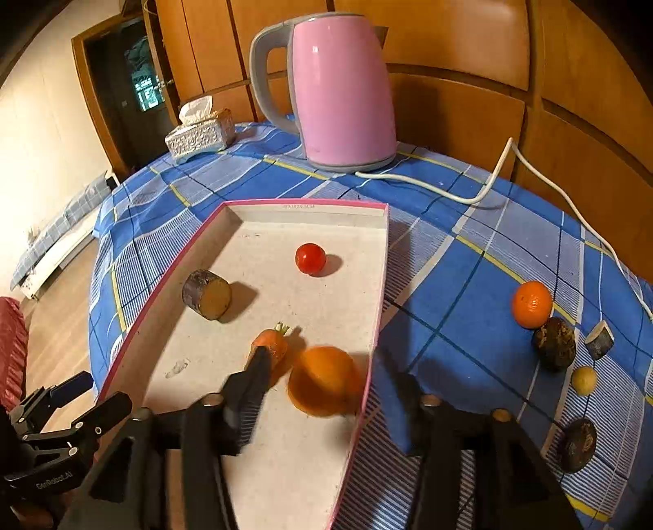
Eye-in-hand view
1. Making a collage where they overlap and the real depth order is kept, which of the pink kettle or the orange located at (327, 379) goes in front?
The orange.
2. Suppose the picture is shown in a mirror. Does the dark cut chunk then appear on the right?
Yes.
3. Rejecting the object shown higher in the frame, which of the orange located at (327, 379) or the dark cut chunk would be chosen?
The orange.
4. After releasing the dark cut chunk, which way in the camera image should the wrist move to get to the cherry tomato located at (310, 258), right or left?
Right.
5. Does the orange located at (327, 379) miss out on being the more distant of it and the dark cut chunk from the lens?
Yes.
